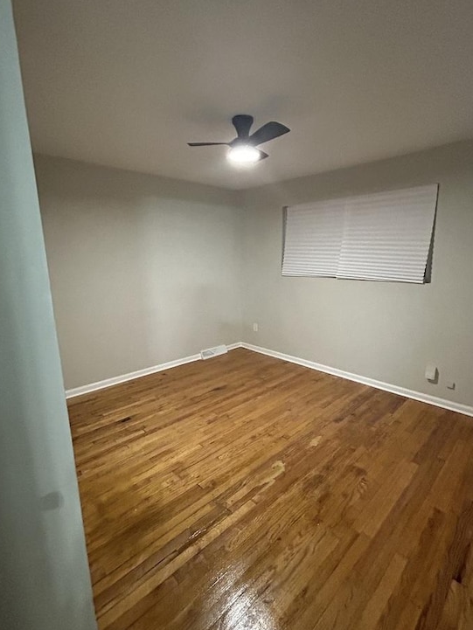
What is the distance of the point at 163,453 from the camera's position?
227cm

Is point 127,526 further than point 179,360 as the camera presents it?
No

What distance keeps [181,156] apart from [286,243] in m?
1.71

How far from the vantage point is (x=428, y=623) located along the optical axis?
1174 mm

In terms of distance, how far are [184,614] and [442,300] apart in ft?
9.66

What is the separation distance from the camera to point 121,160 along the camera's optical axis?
3.02 meters

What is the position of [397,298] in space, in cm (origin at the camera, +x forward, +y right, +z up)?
(299, 167, 17)

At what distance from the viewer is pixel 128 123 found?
2195 mm

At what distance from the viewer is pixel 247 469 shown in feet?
6.75

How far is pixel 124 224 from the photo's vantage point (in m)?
3.40

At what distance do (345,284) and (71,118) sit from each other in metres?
2.94

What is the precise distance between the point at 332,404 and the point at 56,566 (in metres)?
2.55

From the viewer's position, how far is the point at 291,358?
13.5ft

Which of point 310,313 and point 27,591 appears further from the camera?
point 310,313

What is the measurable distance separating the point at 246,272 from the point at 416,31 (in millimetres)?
3443

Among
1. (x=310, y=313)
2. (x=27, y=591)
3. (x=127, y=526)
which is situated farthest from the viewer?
(x=310, y=313)

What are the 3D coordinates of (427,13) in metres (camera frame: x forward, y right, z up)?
(1.14, 0.77, 1.21)

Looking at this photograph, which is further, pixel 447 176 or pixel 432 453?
pixel 447 176

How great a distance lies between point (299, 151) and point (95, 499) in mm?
3130

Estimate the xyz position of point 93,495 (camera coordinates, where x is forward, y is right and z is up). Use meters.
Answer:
(1.89, -0.88, -1.12)

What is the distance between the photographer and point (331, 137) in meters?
2.39

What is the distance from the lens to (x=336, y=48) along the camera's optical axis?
1363 millimetres

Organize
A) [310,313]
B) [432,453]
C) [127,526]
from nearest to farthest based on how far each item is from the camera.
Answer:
[127,526] → [432,453] → [310,313]
